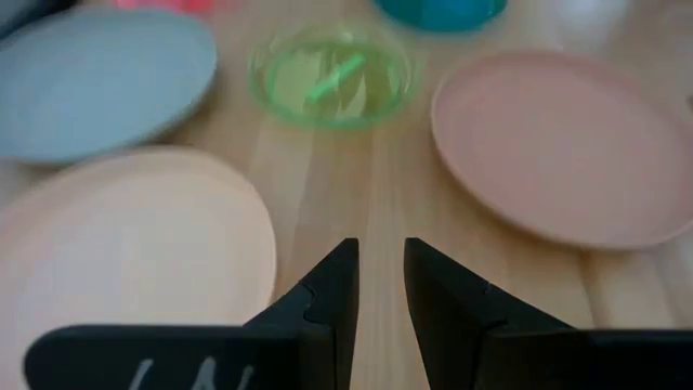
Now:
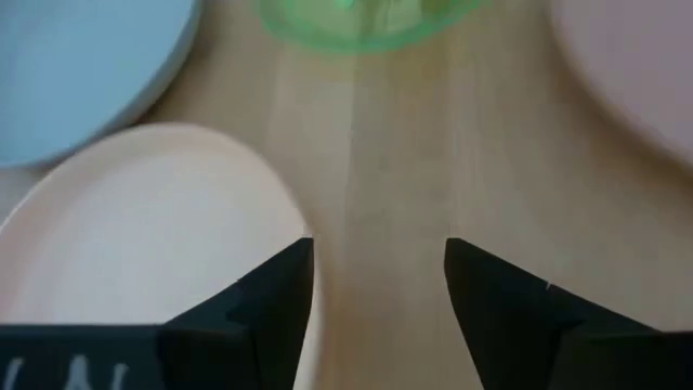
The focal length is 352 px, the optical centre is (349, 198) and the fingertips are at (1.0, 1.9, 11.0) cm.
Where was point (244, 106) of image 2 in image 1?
[233, 152]
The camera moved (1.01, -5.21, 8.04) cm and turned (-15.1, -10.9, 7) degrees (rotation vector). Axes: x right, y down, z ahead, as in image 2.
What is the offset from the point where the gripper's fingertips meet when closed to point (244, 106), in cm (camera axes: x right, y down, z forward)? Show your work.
In image 1: (233, 152)
Lens distortion: small
Without the rotation = (233, 152) rotated by (15.1, 10.9, -7) degrees = (288, 68)
Shift in x = 288 − 244 = 44 px
Pixels from centre = 288 − 349 = -61 px
Depth = (focal length × move right − pixels from centre × move ahead) ÷ shift = (352 × 1.01 − (-61) × 8.04) ÷ 44 = (355.52 − (-490.44)) ÷ 44 = 845.96 ÷ 44 = 19.2 cm
Right of the camera = (x − centre x) × depth ÷ focal length = (244 − 349) × 19.2 ÷ 352 = -5.7 cm
Down from the camera = (y − centre y) × depth ÷ focal length = (106 − 198) × 19.2 ÷ 352 = -5.0 cm
From the fingertips = (right, down, depth) − fingertips = (-5.7, -5.0, 19.2) − (1.0, 1.9, 11.0) = (-6.7, -6.9, 8.2) cm
Is that point where the fingertips would close? no
